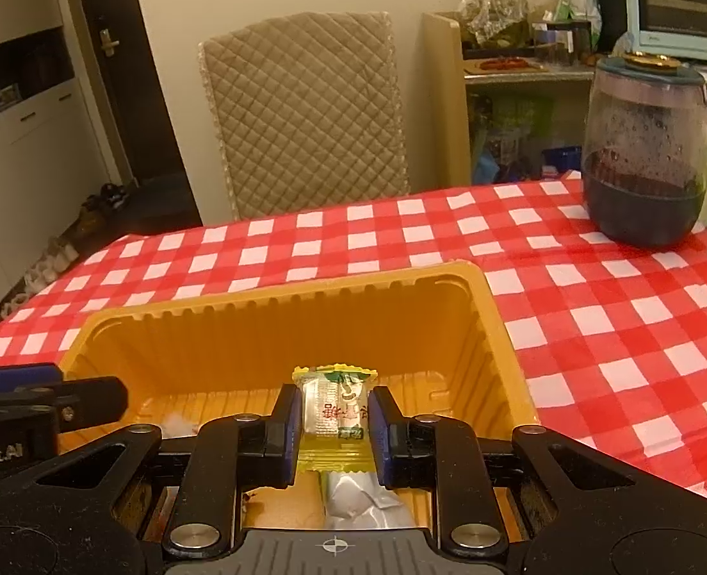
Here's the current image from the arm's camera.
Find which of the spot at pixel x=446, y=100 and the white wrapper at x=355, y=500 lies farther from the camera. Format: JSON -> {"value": "spot at pixel x=446, y=100"}
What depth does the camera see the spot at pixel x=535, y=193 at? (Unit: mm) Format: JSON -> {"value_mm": 487}
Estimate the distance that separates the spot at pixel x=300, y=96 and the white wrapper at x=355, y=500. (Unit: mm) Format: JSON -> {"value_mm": 936}
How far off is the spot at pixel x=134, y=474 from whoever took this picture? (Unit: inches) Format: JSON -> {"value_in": 2.8}
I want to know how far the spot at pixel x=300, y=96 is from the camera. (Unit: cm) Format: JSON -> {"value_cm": 98.3}
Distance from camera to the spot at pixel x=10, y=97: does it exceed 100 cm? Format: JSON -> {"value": true}
